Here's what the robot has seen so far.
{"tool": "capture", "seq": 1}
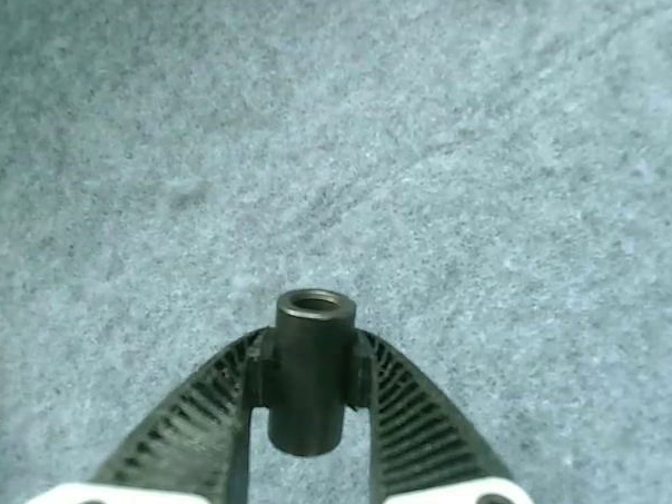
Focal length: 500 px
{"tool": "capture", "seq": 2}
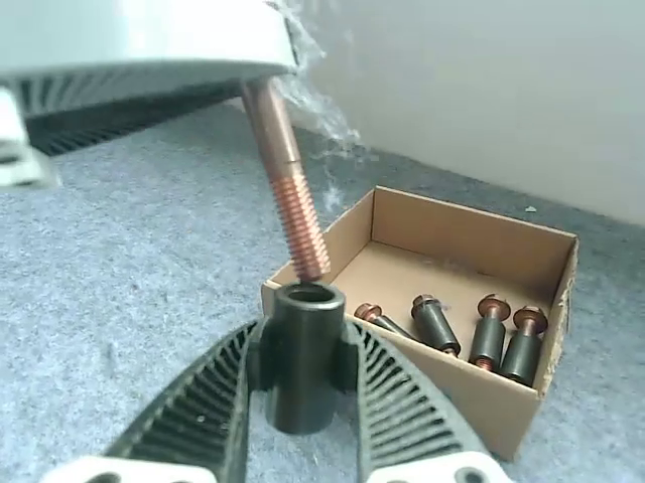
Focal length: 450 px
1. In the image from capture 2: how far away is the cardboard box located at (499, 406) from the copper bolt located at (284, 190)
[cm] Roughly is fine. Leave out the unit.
16
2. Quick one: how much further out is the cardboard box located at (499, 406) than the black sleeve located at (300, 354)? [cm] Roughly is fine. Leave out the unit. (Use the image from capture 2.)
10
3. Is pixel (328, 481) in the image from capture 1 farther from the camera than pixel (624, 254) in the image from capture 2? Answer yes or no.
no
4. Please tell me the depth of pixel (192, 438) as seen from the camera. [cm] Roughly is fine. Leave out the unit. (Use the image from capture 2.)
8
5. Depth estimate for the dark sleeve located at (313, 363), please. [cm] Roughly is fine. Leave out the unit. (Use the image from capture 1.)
11
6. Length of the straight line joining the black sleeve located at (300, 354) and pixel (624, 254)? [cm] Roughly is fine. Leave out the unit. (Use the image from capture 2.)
36
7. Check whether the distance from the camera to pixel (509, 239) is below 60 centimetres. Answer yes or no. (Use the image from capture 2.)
yes
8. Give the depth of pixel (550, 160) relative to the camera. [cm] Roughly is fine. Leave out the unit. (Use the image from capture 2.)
44
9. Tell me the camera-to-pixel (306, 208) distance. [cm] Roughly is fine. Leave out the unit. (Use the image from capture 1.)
18
